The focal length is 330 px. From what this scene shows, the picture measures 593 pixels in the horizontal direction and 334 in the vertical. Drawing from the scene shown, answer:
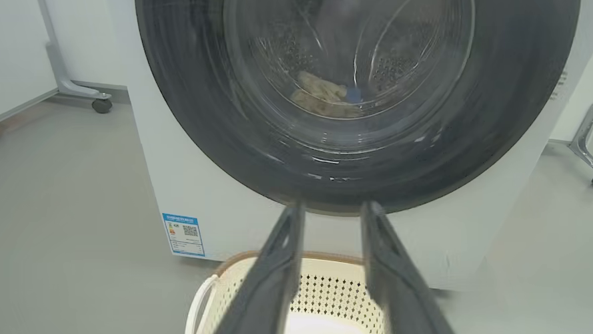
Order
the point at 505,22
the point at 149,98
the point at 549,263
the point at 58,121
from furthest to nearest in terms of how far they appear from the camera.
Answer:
the point at 58,121 → the point at 549,263 → the point at 149,98 → the point at 505,22

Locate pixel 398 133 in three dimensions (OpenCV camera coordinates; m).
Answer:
(0.145, -0.048, 0.449)

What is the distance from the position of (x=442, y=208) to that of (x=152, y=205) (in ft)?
2.228

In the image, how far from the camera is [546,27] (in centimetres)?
29.5

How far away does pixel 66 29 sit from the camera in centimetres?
115.3

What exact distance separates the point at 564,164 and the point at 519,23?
3.461 ft

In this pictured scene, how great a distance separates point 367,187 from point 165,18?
0.321 meters

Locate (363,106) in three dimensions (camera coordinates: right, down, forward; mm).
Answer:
(104, -93, 494)

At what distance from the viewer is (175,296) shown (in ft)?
2.095

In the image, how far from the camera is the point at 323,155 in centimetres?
45.9

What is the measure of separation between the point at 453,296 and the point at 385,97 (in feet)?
1.434

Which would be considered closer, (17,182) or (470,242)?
(470,242)

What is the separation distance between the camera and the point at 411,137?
42.9 cm

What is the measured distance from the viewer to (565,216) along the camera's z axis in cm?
83.2

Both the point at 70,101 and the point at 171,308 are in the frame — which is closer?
the point at 171,308

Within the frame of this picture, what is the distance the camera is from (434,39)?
15.34 inches

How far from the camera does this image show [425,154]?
0.411 m

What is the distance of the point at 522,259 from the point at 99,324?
878 mm

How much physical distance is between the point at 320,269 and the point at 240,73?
332 mm

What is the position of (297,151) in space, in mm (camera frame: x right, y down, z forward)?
(3, -21, 458)

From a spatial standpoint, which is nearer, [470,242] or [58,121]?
[470,242]

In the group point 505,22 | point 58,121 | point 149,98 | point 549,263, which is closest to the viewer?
point 505,22

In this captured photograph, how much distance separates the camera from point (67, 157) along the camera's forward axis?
1.002 metres
